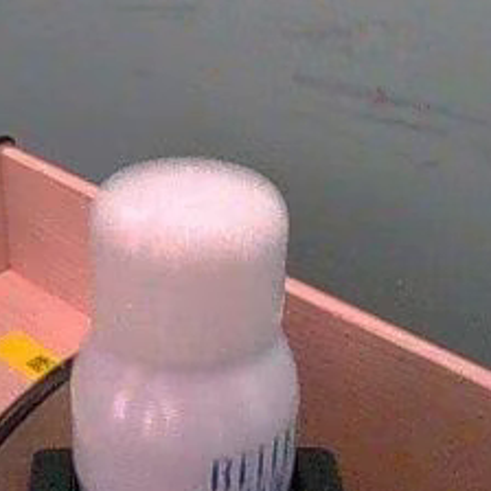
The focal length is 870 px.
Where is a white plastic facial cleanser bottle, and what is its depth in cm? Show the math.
Pixel: (185, 338)
Edge pixels: (71, 412), (297, 412)
Size in pixels = 297 - 71 = 226 px
Actual size ≈ 3.7 cm
Depth = focal length · actual size / size in pixels = 870 · 3.7 / 226 = 14.2 cm
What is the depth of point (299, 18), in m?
0.309
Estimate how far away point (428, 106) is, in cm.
28.9
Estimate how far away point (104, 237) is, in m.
0.132
